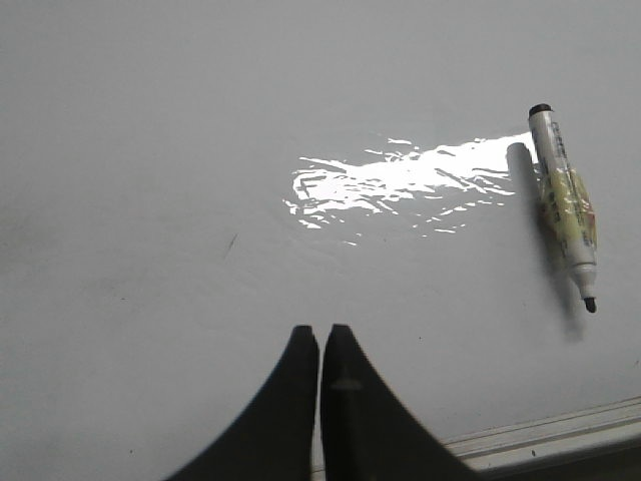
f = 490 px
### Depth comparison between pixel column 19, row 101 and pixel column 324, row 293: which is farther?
Pixel column 19, row 101.

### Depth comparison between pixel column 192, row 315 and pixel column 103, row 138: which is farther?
Pixel column 103, row 138.

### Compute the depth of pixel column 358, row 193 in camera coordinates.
~285 millimetres.

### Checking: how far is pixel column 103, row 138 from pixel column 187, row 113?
~51 millimetres.

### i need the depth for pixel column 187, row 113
~303 millimetres.

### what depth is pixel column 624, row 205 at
~284 millimetres.

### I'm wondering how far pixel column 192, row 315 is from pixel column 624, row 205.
~247 millimetres.

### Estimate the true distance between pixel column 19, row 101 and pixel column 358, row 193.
~213 millimetres.

